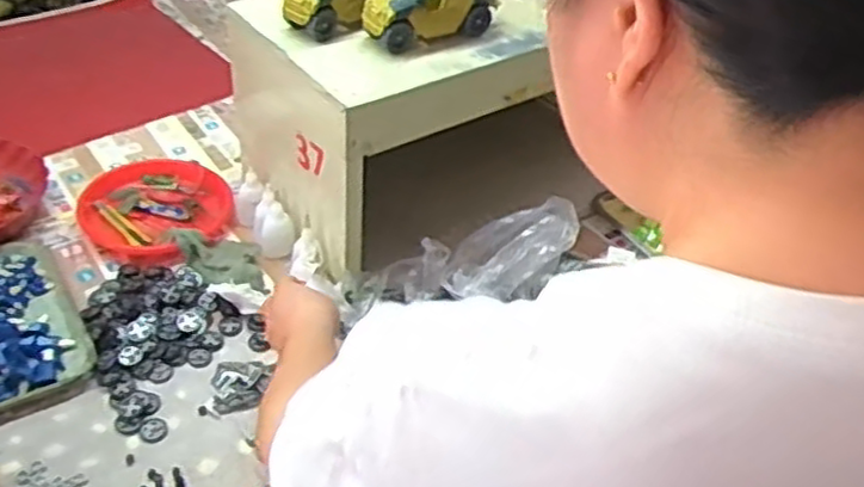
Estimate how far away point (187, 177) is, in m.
1.149
